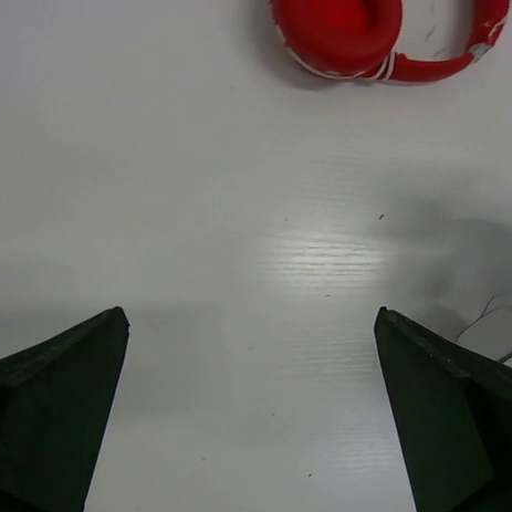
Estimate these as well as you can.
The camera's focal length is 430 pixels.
### How far across, left or right, is the red headphones @ (343, 39) from the jaws in meters? No need to be exact. Return JSON. Count left as positive.
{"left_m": -0.06}

### how far forward along the gripper's pointing direction is the red headphones @ (343, 39) relative to the finger tips
I need it in meters. No need to be exact. Return JSON.
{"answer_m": 0.22}

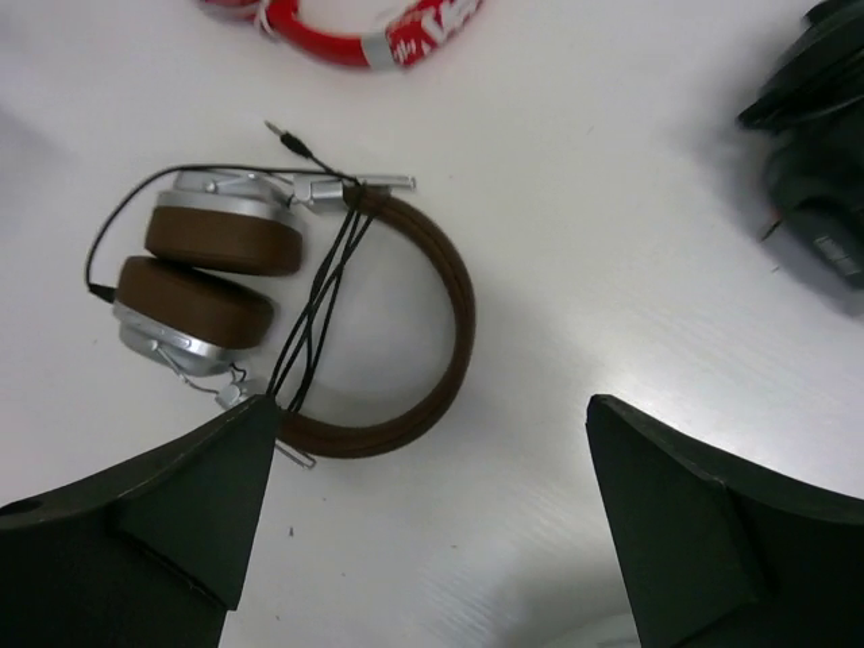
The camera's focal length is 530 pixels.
### How far across, left or right, is the brown headband @ (316, 438) from the jaws in meters? No need to be exact. Return JSON. Positive means left.
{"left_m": 0.07}

### how far forward along the gripper's pointing direction is the red headphones @ (427, 23) relative to the finger tips
I need it in meters. No need to be exact. Return JSON.
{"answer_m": 0.23}

